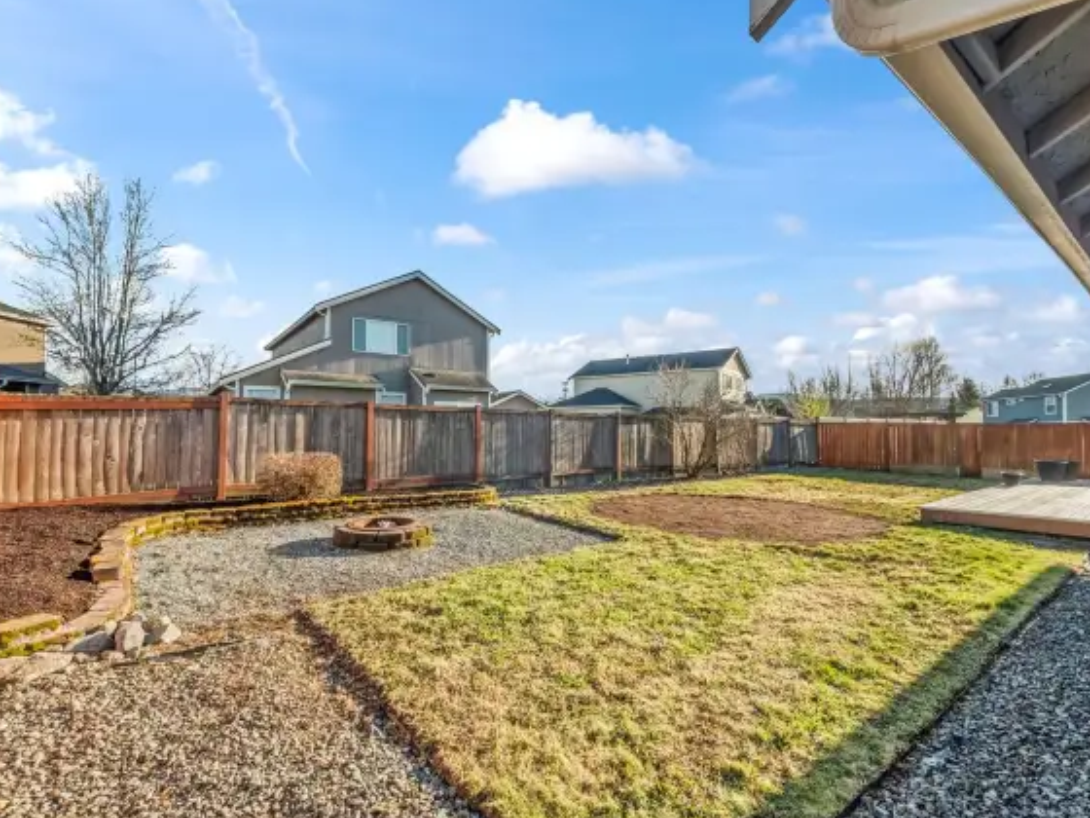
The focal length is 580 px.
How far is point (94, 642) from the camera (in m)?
3.33
